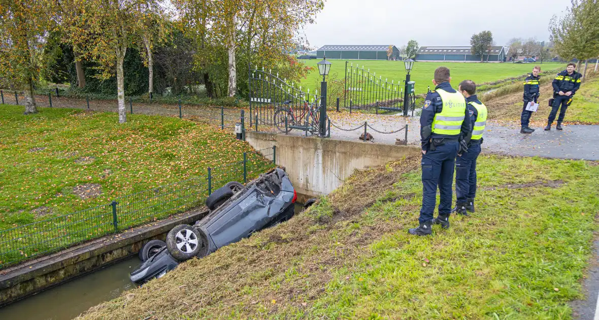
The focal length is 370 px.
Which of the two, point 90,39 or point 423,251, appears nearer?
point 423,251

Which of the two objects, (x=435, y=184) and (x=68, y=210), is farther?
(x=68, y=210)

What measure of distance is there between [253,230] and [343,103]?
58.3ft

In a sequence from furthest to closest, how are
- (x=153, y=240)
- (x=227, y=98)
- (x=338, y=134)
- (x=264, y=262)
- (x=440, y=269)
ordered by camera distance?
(x=227, y=98) → (x=338, y=134) → (x=153, y=240) → (x=264, y=262) → (x=440, y=269)

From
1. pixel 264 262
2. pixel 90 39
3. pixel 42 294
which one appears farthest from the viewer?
pixel 90 39

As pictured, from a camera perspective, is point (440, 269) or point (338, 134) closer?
point (440, 269)

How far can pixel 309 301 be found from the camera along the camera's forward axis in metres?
4.54

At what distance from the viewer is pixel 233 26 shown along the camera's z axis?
1923 centimetres

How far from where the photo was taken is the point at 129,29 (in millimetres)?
16609

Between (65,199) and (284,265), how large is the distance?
25.7 ft

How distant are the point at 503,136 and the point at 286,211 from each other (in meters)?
7.35

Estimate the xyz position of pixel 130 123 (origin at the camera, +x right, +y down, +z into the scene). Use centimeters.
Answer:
(-787, -171, 1716)

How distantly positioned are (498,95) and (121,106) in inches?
934

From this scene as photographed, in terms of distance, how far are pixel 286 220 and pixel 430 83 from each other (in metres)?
31.6

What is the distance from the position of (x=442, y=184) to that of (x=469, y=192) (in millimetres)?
1106

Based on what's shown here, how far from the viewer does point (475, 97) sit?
238 inches

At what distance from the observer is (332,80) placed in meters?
25.8

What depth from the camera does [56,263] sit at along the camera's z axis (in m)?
7.86

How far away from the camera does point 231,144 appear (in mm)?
14820

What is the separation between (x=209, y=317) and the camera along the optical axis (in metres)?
4.77

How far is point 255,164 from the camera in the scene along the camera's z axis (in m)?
13.4

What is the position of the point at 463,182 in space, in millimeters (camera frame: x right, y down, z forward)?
(2632, 363, 5934)

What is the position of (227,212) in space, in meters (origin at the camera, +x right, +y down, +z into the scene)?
(-1.67, 1.20, 8.54)
